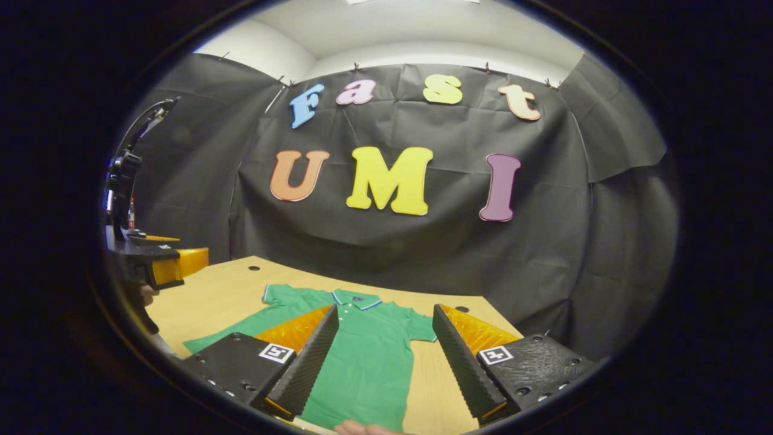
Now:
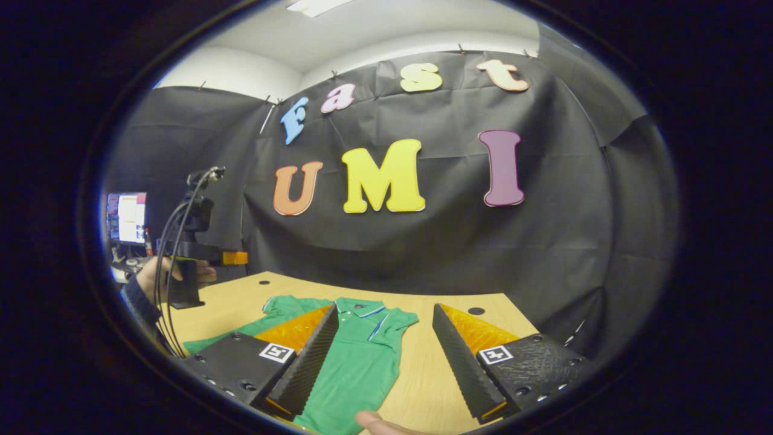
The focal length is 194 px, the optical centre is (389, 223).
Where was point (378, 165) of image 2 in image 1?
[388, 167]
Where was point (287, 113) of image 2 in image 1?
[299, 97]
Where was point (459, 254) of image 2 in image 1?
[449, 258]
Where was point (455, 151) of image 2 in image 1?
[462, 167]
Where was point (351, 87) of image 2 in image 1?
[372, 84]
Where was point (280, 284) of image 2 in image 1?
[271, 271]
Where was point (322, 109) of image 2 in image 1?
[338, 99]
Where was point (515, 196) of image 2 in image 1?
[506, 214]
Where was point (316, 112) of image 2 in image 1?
[330, 102]
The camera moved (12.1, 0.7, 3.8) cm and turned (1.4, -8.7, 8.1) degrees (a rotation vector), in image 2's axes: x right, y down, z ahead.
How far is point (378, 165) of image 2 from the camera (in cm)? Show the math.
In image 1: (388, 167)
Lens distortion: too large to triangulate
Depth ≈ 74.5 cm
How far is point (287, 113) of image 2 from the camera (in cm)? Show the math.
In image 1: (299, 97)
Lens distortion: too large to triangulate
Depth ≈ 102.4 cm
